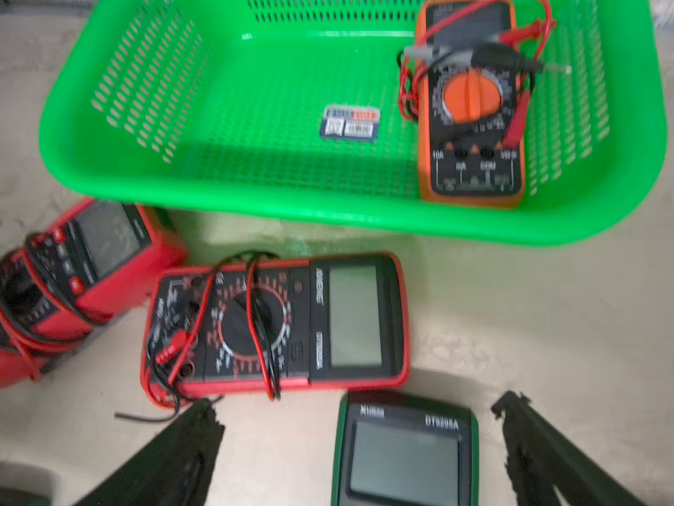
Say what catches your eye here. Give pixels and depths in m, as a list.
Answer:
- orange multimeter [469, 102]: 0.213 m
- green multimeter [405, 458]: 0.178 m
- green basket [352, 220]: 0.156 m

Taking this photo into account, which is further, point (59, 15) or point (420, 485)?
point (59, 15)

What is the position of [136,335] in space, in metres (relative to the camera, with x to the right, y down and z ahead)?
(-0.171, 0.066, 0.269)

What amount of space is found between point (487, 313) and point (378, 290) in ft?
0.290

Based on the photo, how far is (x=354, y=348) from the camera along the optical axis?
0.648ft

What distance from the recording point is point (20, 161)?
0.359m

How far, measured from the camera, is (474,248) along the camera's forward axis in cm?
23.2

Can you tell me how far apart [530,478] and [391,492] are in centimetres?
12.3

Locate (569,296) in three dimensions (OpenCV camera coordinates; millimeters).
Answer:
(174, 30, 209)

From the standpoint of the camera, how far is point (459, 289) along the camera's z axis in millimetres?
226

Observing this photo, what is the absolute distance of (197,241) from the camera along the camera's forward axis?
284 millimetres

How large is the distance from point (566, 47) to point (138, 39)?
1.104 feet

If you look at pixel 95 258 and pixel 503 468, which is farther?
pixel 95 258

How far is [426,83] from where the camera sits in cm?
22.5

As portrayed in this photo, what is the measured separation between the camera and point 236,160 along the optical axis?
0.293 m

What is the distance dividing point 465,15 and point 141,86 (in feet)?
0.903

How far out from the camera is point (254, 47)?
0.331m

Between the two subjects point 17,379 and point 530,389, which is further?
point 17,379
